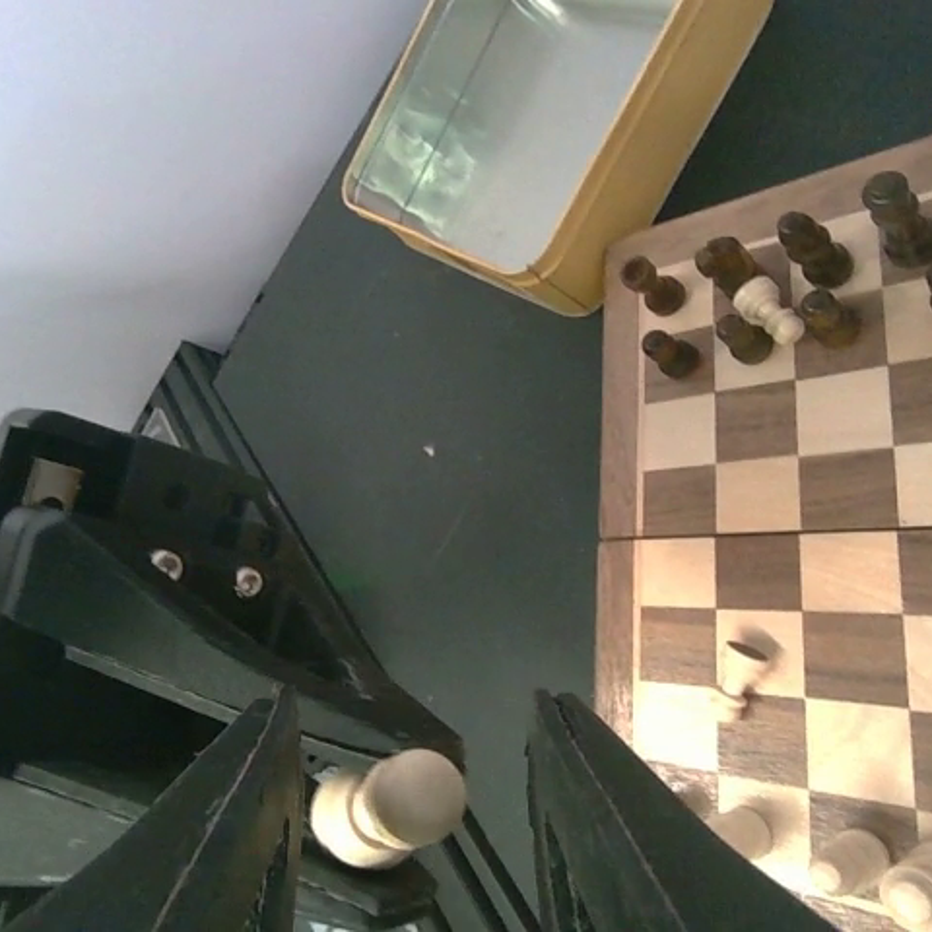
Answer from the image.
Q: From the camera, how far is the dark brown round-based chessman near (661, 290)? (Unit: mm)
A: 320mm.
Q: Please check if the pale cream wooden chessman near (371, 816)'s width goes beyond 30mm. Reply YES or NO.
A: NO.
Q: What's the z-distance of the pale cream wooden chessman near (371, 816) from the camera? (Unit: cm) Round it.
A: 10cm.
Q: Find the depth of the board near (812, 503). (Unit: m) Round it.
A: 0.27m.
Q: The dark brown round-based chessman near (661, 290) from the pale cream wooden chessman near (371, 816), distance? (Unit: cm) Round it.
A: 28cm.
